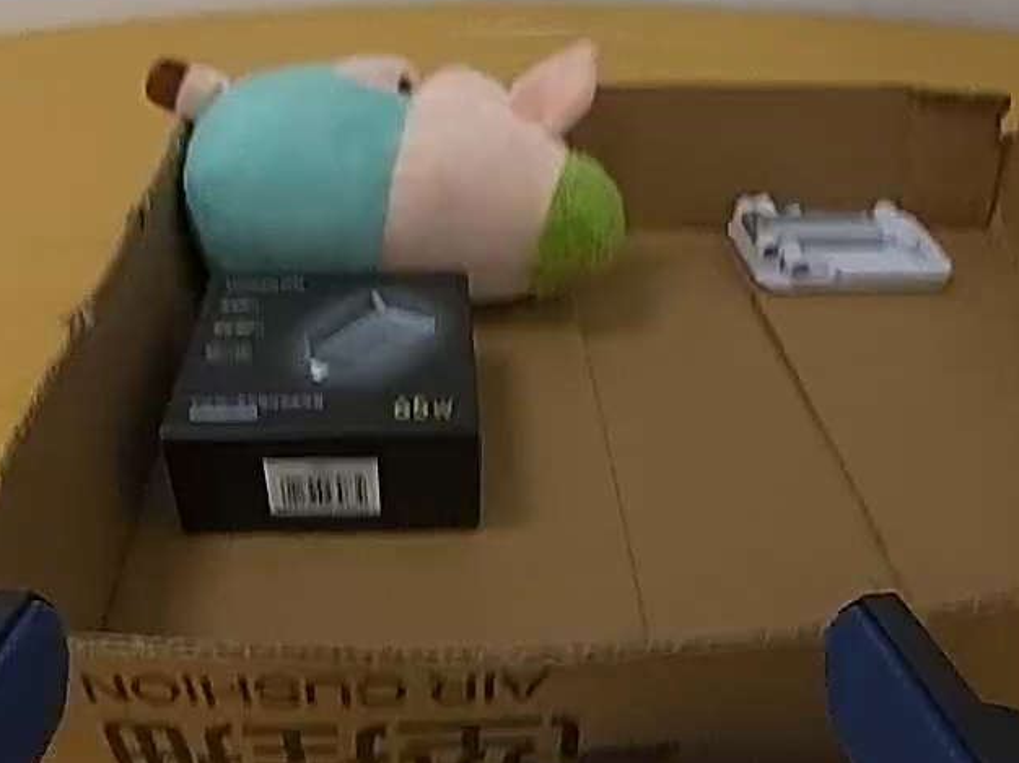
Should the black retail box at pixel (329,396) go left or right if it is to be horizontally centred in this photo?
Right
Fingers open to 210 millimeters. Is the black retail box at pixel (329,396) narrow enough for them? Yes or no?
Yes
